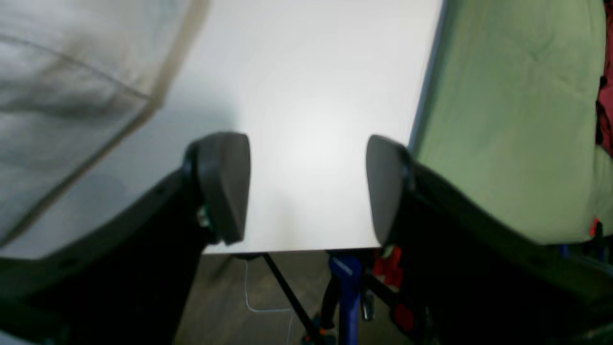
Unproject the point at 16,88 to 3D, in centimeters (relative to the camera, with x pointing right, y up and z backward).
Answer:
(-13.0, 3.8, -11.5)

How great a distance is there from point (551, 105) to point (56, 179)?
0.47 metres

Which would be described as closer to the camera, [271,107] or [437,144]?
[271,107]

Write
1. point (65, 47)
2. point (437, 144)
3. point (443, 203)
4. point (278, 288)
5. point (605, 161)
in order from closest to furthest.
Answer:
point (443, 203), point (65, 47), point (437, 144), point (605, 161), point (278, 288)

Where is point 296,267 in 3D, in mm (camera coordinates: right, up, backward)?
(-42, -377, -1052)

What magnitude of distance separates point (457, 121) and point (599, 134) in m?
0.35

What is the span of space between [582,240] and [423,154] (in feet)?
1.48

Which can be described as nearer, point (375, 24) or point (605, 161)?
point (375, 24)

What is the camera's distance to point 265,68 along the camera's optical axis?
0.523 ft

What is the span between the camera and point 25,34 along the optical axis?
0.11m

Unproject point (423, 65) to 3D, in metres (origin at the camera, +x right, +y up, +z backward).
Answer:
(0.095, 0.087, -0.213)

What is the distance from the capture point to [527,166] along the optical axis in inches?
12.44

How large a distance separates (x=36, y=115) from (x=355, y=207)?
198mm

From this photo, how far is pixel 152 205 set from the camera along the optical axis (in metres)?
0.07

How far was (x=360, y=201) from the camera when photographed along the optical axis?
215 millimetres

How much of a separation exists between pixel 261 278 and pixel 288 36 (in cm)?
100.2

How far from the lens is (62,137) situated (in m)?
0.12

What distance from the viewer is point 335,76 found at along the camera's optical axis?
0.594 ft

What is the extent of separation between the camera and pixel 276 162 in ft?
0.58

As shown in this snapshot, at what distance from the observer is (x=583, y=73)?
334 millimetres

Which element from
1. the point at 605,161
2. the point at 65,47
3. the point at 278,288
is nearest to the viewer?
the point at 65,47

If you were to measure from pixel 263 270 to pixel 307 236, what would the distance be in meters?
0.89

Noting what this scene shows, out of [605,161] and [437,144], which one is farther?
[605,161]
